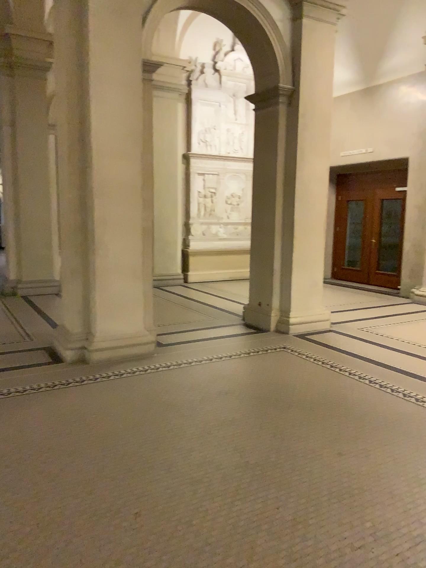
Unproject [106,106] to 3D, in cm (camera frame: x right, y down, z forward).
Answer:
(-106, -171, 472)

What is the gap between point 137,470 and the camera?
2828mm

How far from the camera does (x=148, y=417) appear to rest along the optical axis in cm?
359

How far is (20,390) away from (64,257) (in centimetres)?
150

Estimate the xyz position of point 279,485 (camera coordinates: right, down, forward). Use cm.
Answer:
(38, 119, 269)

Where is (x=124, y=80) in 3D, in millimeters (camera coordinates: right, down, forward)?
(-888, -1999, 4773)

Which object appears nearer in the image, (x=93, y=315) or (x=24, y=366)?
(x=24, y=366)

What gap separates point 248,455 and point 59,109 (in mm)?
3765

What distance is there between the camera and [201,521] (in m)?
2.37

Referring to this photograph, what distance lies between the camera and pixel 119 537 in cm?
223

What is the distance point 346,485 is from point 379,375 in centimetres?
203

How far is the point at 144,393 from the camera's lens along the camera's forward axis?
4.08 meters

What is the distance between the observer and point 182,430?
337 cm

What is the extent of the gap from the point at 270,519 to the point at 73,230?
353 centimetres

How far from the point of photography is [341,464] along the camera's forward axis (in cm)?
295

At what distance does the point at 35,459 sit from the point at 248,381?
204 cm

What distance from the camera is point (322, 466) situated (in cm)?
292

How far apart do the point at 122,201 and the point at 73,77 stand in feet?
4.30

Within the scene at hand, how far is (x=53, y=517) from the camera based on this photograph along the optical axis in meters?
2.38
